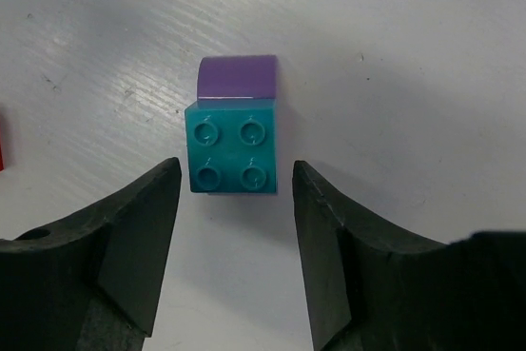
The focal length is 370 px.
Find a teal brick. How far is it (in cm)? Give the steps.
Position in the image: (231, 133)
Opposite edges: (231, 100), (231, 192)
Size in pixels = 192 − 100 = 92 px
Real size ≈ 3.4 cm
Distance from the camera = focal length × real size ÷ size in pixels = 370 × 3.4 ÷ 92 = 13.7 cm
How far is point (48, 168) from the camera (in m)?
0.18
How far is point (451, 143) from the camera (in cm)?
15.7
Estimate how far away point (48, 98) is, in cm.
17.0
